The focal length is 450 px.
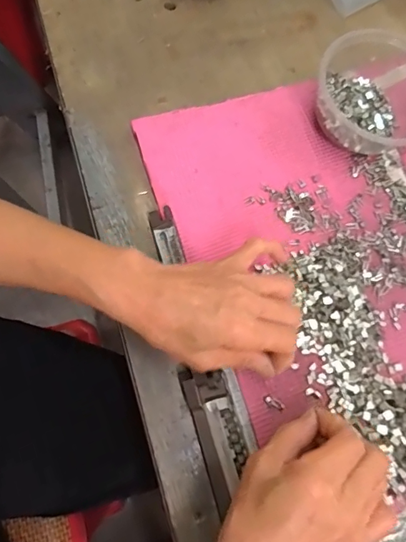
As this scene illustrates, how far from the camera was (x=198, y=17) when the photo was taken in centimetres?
45.5

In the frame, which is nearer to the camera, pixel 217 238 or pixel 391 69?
pixel 217 238

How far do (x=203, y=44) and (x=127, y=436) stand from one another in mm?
473

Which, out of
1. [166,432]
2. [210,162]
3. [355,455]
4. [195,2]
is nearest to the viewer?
[355,455]

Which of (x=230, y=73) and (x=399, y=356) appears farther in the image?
(x=230, y=73)

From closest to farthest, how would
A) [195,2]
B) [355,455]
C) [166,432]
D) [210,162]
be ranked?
[355,455] < [166,432] < [210,162] < [195,2]

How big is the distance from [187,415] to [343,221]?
21.6cm

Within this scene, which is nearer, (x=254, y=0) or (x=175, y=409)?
(x=175, y=409)

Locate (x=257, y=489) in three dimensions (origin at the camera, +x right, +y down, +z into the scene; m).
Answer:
(0.032, 0.135, 0.317)

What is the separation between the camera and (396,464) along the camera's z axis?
0.385 meters

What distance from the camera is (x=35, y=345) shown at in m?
0.574

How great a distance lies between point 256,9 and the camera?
0.472 meters

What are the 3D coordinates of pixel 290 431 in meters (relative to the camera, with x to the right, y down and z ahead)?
(0.059, 0.109, 0.347)

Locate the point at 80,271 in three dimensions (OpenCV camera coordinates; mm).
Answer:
(-89, 0, 320)

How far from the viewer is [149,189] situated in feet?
1.343

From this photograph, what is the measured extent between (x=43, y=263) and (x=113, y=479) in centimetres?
36.0

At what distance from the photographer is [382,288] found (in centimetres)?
41.5

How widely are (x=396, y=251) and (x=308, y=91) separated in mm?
173

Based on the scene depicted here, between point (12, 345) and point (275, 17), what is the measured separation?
1.633 feet

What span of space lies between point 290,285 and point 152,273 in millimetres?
104

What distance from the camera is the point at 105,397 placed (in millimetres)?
593

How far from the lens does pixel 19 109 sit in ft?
3.173

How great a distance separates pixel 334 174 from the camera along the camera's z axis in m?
0.433
